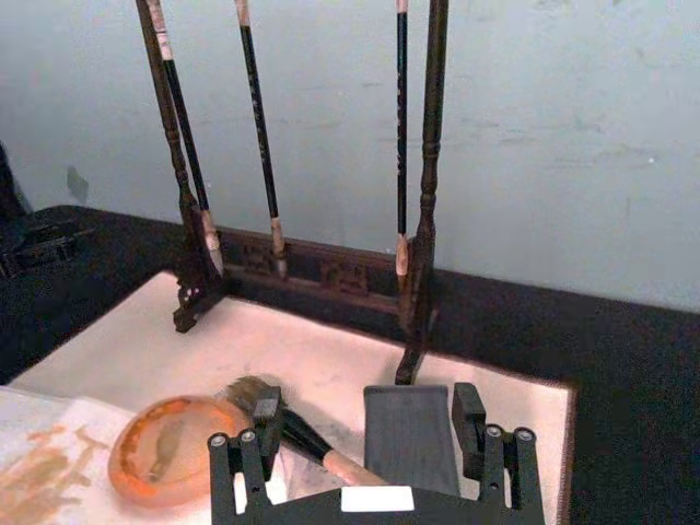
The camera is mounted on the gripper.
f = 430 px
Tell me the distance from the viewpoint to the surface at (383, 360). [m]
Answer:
0.413 metres from the camera.
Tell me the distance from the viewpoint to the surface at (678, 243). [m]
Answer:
0.420 metres from the camera.
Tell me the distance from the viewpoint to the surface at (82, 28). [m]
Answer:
0.607 metres from the camera.
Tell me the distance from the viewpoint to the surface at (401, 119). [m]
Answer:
0.297 metres from the camera.
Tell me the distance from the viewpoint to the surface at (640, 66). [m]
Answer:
0.364 metres from the camera.
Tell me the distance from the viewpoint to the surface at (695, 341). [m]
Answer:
0.405 metres from the camera.
